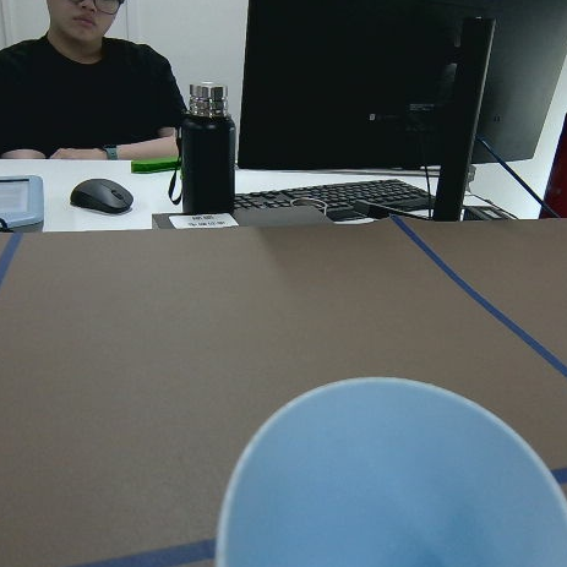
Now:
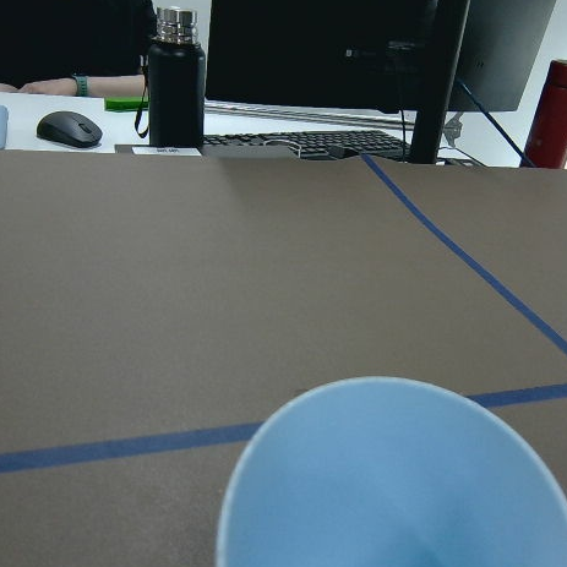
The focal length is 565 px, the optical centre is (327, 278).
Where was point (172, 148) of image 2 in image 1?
[206, 215]
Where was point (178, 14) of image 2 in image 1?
[209, 90]
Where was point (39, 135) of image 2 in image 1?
[73, 203]
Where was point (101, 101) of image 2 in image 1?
[127, 163]
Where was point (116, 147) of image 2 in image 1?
[154, 218]
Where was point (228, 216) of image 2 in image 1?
[274, 289]
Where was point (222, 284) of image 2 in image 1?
[279, 364]
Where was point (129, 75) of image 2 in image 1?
[154, 138]
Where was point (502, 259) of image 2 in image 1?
[542, 321]
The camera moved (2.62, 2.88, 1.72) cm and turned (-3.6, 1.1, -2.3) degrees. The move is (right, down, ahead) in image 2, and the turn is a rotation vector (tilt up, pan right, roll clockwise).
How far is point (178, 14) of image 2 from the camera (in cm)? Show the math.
Same point in image 1: (209, 90)
Lens distortion: small
With the camera's turn undone = (209, 90) rotated by (3.6, -1.1, 2.3) degrees = (203, 44)
Disparity in y = 44 − 14 = 30 px
Pixels from centre = 44 − 278 = -234 px
Depth = (focal length × move down − pixels from centre × move ahead) ÷ disparity = (565 × 2.88 − (-234) × 1.72) ÷ 30 = (1627.2 − (-402.48)) ÷ 30 = 2029.68 ÷ 30 = 67.7 cm
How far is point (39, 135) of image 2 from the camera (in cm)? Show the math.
Same point in image 1: (73, 203)
Lens distortion: small
With the camera's turn undone = (73, 203) rotated by (3.6, -1.1, 2.3) degrees = (61, 155)
Disparity in x = 61 − 39 = 22 px
Pixels from centre = 61 − 327 = -266 px
Depth = (focal length × move right − pixels from centre × move ahead) ÷ disparity = (565 × 2.62 − (-266) × 1.72) ÷ 22 = (1480.3 − (-457.52)) ÷ 22 = 1937.82 ÷ 22 = 88.1 cm
